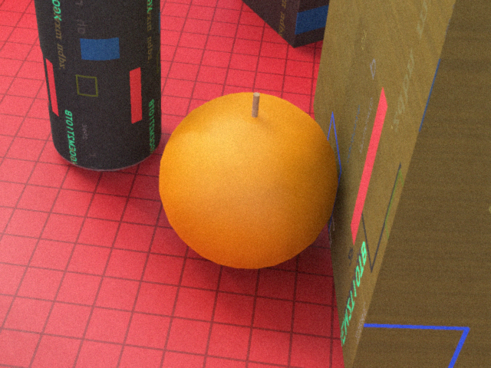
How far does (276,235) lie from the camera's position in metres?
0.296

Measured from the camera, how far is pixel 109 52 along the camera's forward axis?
0.322m

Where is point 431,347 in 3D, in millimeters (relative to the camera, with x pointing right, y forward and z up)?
(66, 277, -58)

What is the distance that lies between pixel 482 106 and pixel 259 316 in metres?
0.146

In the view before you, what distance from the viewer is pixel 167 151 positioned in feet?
1.019

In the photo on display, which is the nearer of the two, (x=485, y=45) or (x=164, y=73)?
(x=485, y=45)

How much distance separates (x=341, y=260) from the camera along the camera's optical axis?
1.032ft

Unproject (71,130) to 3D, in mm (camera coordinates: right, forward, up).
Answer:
(-79, 353, 24)

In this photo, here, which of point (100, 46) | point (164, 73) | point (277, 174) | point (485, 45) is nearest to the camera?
point (485, 45)

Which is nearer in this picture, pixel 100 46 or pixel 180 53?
pixel 100 46

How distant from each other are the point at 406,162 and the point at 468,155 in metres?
0.017

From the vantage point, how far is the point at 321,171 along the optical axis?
0.985ft

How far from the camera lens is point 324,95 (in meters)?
0.382

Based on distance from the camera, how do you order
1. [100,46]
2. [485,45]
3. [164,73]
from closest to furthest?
[485,45], [100,46], [164,73]

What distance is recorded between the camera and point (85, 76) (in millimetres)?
329

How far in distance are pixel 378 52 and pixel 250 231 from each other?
3.20 inches

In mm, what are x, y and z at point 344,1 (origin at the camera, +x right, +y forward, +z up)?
(43, 334, 79)

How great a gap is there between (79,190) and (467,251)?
0.622ft

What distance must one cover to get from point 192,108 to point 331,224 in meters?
0.112

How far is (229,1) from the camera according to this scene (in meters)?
0.496

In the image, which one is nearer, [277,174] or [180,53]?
[277,174]

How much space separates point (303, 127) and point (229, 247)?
0.180 ft

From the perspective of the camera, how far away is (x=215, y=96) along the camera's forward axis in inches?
16.59
